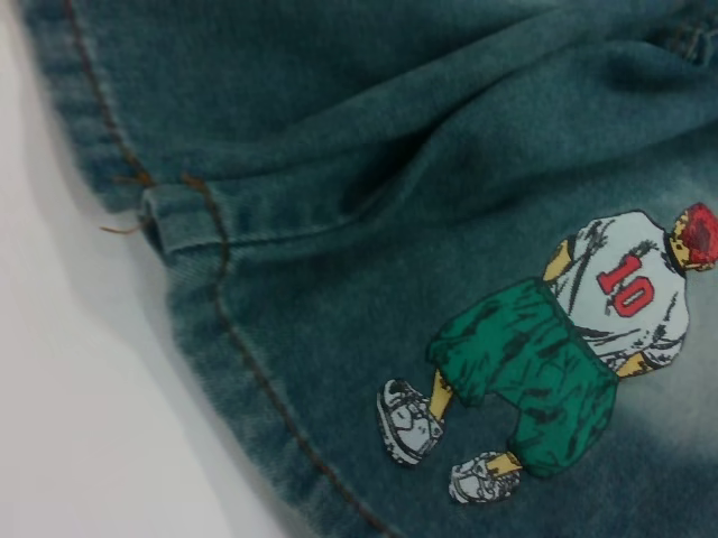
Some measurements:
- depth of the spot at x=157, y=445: 18.6 cm
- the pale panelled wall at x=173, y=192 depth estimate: not in frame
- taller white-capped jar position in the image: taller white-capped jar not visible
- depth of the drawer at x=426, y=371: not visible
